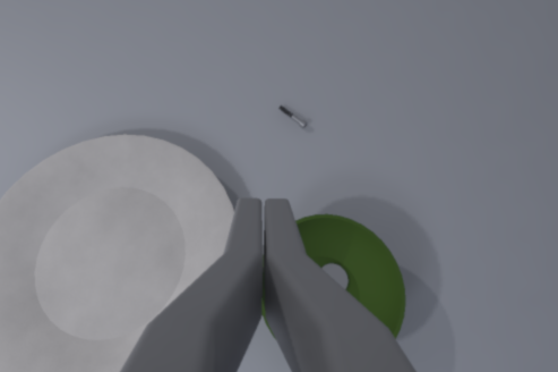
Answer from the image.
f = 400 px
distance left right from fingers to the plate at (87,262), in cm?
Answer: Left 14.0 cm.
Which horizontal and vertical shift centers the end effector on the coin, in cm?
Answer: Right 6.2 cm; down 13.3 cm.
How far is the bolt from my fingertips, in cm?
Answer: 27.8 cm.
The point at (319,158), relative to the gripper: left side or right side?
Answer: Right.
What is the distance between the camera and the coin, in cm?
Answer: 32.6 cm.
